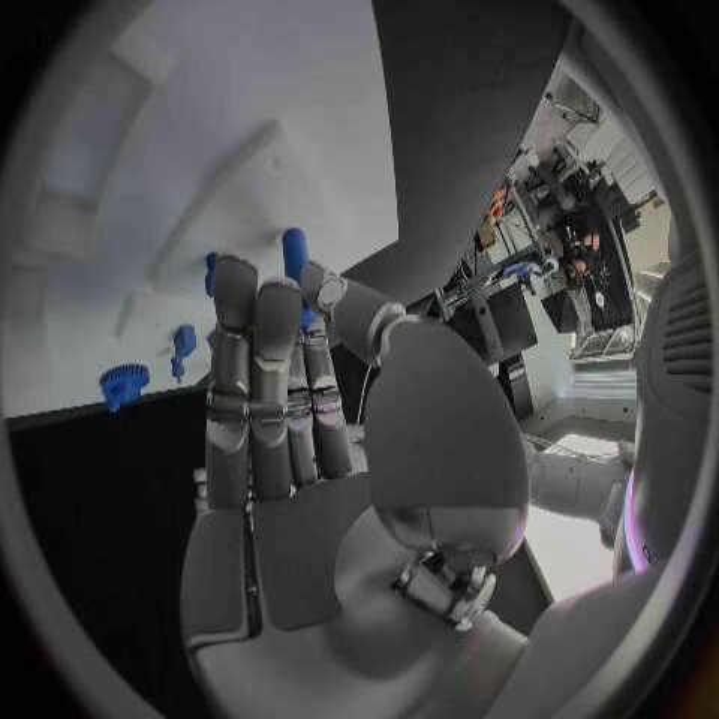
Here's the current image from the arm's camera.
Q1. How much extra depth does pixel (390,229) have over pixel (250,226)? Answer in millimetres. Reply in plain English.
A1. 83 mm, approximately.

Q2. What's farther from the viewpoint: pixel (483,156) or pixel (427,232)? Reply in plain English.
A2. Pixel (427,232), it's more distant.

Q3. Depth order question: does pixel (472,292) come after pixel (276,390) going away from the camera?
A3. yes

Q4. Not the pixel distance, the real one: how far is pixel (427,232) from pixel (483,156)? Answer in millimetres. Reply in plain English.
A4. Around 108 mm.

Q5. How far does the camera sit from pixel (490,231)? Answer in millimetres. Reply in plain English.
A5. Approximately 912 mm.

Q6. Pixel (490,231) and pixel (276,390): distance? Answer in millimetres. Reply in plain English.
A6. Straight line: 1312 mm.

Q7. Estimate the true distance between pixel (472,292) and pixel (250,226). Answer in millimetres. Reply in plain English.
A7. They're about 1203 mm apart.

